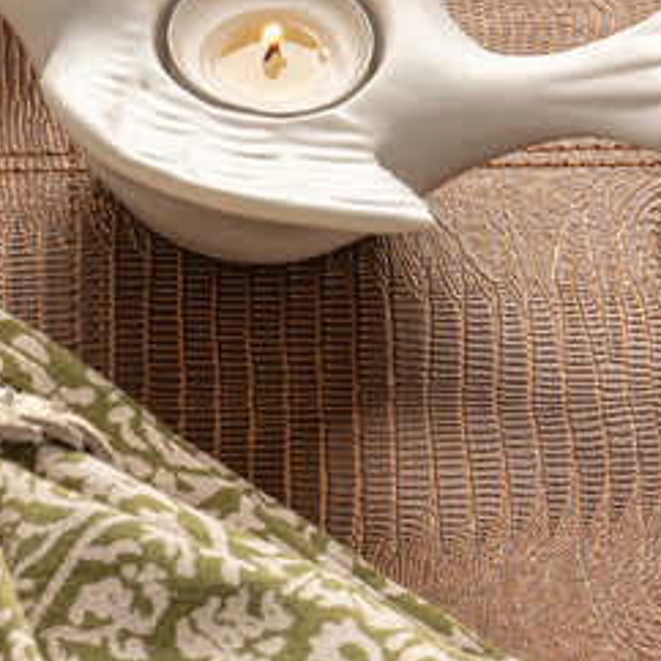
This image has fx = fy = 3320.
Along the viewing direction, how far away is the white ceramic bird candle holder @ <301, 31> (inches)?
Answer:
24.8 in
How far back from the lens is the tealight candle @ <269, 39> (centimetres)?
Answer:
62.1 cm
